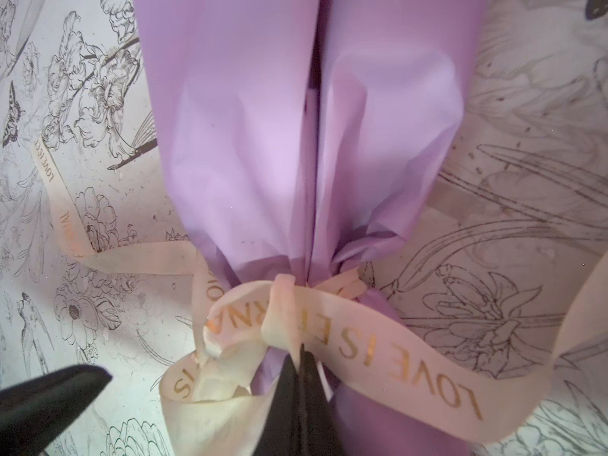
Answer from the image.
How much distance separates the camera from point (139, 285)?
Its depth is about 8.6 inches.
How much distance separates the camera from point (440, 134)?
Its depth is about 3.0 inches.
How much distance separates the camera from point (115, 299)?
Its depth is about 9.3 inches.
